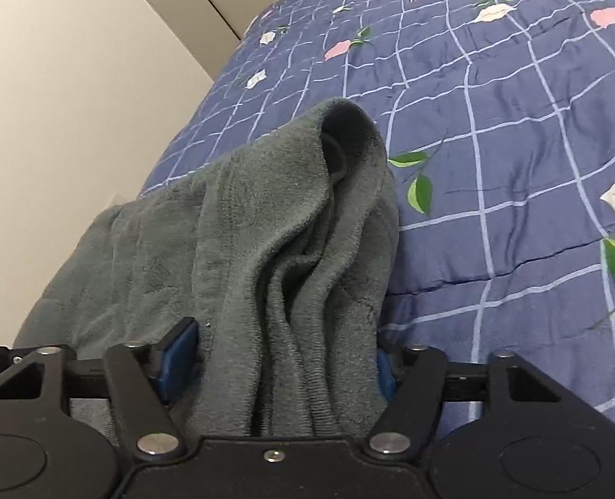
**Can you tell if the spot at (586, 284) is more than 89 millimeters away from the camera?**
yes

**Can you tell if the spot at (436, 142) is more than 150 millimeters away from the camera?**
yes

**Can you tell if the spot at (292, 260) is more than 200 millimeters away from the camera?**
no

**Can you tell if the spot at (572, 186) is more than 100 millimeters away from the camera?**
yes

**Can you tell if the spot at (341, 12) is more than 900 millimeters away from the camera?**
no

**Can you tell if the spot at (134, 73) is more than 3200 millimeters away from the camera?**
no

